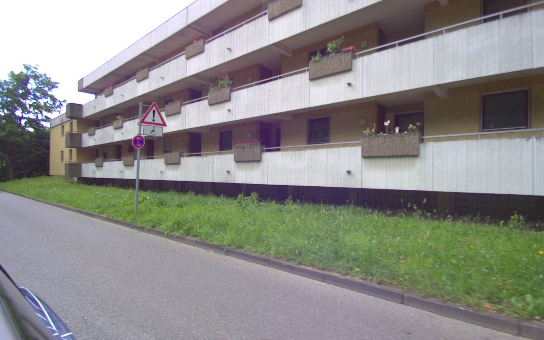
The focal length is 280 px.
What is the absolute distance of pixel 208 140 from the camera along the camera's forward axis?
1617cm

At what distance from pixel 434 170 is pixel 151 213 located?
318 inches

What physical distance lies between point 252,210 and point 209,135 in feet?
29.4

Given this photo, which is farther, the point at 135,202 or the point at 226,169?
the point at 226,169

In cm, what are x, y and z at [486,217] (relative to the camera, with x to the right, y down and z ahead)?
(601, 129, 778)

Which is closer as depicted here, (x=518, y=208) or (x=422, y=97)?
(x=518, y=208)

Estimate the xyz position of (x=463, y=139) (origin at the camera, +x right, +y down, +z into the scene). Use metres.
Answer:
(5.67, -0.82, 8.17)

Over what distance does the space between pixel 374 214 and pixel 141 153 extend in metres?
18.7

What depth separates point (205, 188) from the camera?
16267mm

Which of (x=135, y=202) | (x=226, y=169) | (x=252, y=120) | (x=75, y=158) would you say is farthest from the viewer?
(x=75, y=158)

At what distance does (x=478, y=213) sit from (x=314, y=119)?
6.43 metres

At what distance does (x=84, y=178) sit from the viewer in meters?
27.9

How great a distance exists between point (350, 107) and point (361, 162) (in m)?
2.76

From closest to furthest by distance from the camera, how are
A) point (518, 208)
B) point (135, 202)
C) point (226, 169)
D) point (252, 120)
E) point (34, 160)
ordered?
point (518, 208)
point (135, 202)
point (226, 169)
point (252, 120)
point (34, 160)

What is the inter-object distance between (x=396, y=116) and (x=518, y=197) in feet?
14.8

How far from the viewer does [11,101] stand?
34.1 m

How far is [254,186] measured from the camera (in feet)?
45.2

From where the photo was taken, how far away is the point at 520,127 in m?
6.28

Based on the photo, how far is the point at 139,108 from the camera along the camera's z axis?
2218 centimetres

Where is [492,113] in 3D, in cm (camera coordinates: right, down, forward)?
(623, -149, 785)

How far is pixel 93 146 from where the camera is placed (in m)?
27.3

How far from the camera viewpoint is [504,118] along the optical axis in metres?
7.69

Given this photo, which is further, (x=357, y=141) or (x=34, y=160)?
(x=34, y=160)
